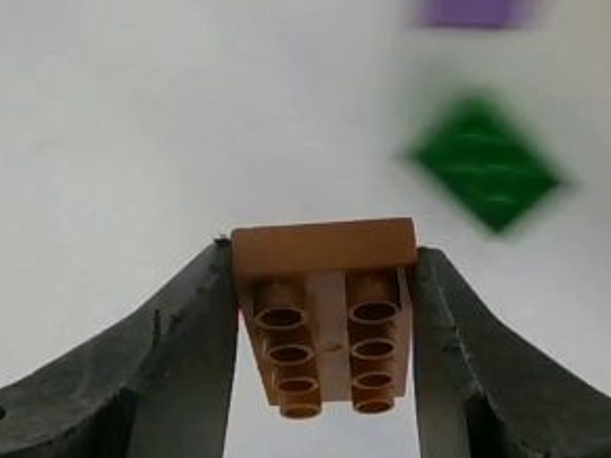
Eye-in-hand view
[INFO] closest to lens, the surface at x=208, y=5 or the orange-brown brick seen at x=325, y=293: The orange-brown brick seen at x=325, y=293.
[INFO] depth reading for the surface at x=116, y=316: 297mm.
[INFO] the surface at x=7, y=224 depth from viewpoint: 274mm.
